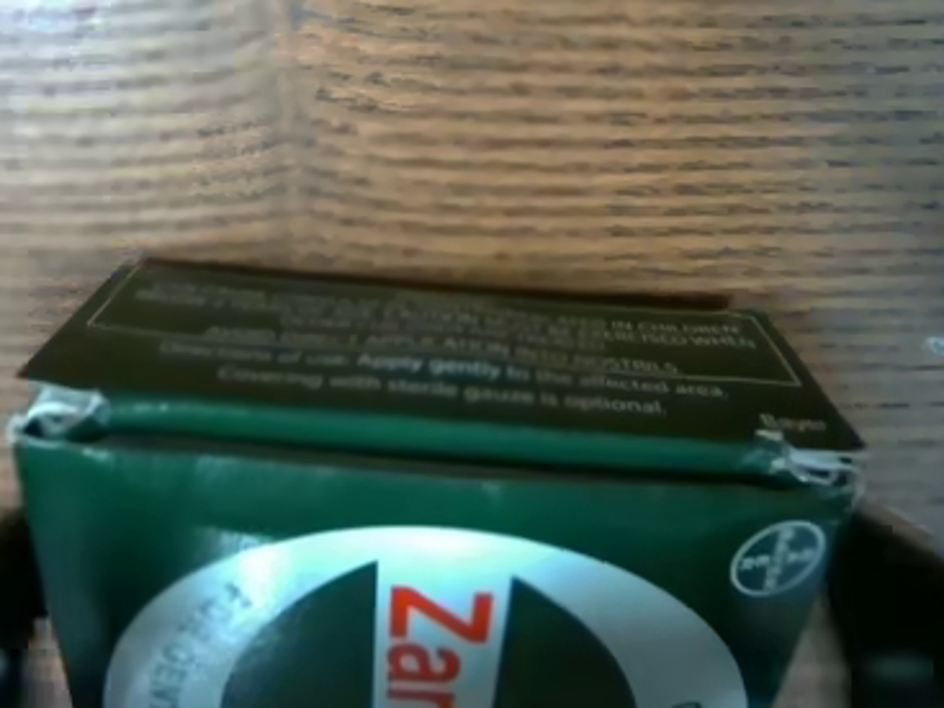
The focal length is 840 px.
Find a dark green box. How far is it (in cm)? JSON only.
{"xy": [435, 480], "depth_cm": 5.7}
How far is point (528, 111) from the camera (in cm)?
7.7
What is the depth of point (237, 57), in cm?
7.5
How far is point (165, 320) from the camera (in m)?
0.069
